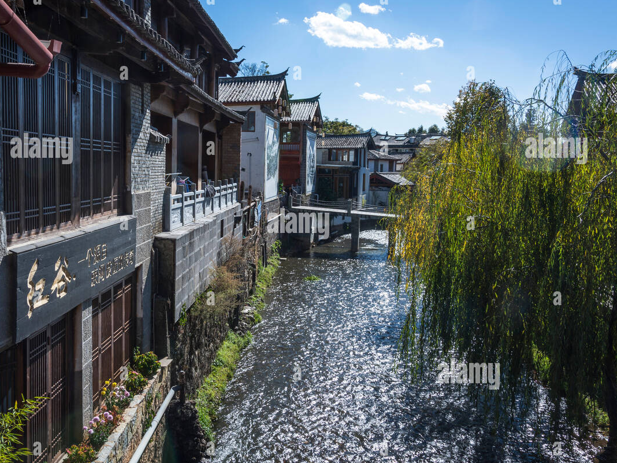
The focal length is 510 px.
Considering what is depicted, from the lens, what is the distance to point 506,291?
328 inches

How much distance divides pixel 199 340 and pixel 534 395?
25.5ft

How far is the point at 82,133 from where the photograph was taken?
7.81 metres

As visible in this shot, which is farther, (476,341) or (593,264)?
(476,341)

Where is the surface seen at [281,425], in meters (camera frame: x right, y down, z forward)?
(-0.65, 4.64, 12.06)

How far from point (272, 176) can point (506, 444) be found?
2369cm

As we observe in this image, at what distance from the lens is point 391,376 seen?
14.9 m

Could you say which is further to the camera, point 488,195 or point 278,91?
point 278,91

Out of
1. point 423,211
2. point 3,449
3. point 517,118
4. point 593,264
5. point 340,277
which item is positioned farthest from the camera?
point 340,277

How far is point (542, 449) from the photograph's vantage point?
11.0m

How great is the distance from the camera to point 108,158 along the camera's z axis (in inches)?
346

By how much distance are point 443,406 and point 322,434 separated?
11.4 ft

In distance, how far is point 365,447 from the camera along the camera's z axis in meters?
11.2

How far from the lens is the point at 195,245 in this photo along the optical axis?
1273 centimetres

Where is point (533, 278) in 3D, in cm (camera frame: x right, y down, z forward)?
(351, 73, 802)

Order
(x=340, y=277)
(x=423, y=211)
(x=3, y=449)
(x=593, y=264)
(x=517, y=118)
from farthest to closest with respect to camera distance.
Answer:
(x=340, y=277) → (x=423, y=211) → (x=517, y=118) → (x=593, y=264) → (x=3, y=449)

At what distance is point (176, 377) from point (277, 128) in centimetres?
2519

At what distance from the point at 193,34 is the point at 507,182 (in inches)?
453

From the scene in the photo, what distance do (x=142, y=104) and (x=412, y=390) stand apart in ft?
32.9

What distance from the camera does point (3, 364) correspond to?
5707 millimetres

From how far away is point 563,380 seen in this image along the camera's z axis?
25.1 feet

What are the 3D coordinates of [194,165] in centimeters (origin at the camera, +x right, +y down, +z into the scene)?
(-387, -224, 1743)

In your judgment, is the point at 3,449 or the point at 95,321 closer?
the point at 3,449
